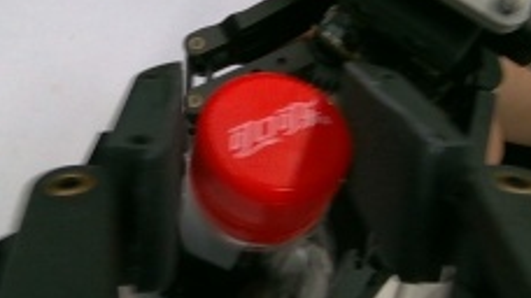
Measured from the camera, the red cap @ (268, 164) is 10.8 centimeters away.
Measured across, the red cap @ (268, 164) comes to 3.3 centimeters.
